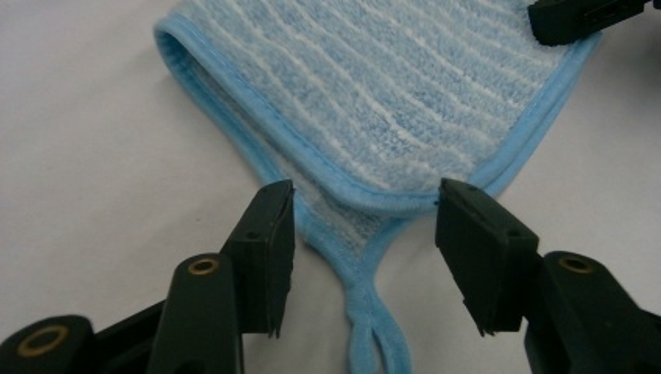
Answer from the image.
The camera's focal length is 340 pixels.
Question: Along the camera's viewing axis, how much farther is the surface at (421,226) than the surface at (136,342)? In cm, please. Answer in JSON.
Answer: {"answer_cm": 6.6}

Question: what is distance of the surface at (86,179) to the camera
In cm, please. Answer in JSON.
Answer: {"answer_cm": 13.0}

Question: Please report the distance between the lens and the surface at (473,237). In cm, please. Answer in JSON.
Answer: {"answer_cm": 7.9}

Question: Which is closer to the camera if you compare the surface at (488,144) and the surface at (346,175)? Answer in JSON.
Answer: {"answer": "surface at (346,175)"}

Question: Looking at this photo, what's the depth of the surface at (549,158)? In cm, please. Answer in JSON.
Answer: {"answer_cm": 16.4}

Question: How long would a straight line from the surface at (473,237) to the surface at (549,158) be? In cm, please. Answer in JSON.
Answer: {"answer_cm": 11.5}

